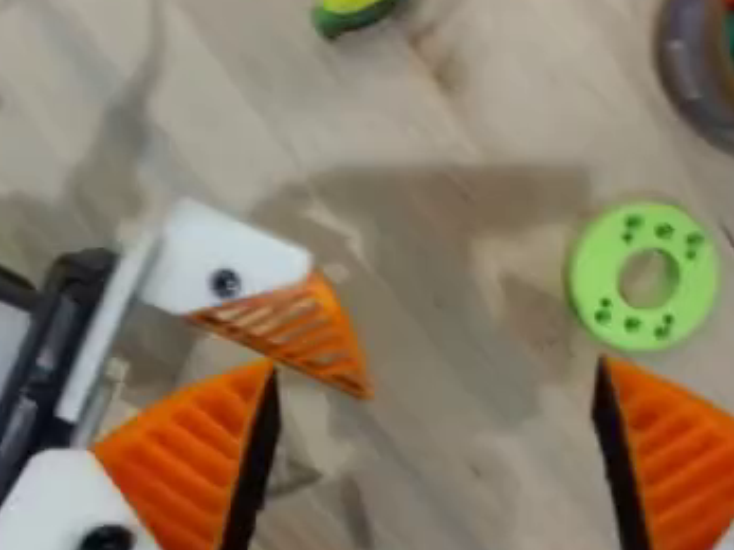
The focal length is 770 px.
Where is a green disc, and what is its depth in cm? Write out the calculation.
Location: (635, 229)
Opposite edges: (567, 277), (718, 277)
Size in the image = 718 - 567 = 151 px
Actual size ≈ 8.9 cm
Depth = focal length * actual size / size in the image = 770 * 8.9 / 151 = 45.4 cm
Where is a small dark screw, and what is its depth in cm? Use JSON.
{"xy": [108, 540], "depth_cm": 14.3}
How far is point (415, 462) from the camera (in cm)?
48.4
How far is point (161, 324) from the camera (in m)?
0.46
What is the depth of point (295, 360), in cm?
30.0
